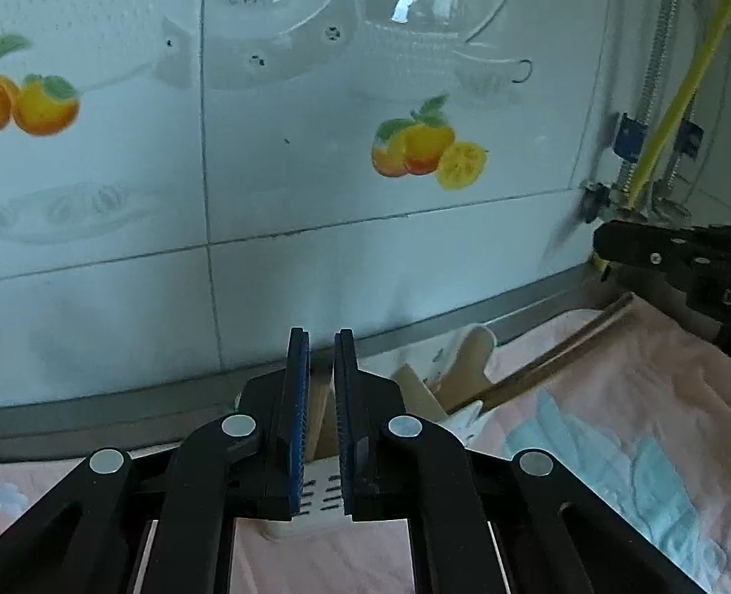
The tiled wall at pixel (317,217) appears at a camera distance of 254 millimeters.
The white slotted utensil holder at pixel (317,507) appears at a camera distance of 277 millimeters.
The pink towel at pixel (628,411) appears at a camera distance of 442 millimeters.
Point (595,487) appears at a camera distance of 366 millimeters.
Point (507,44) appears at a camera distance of 241 millimeters.
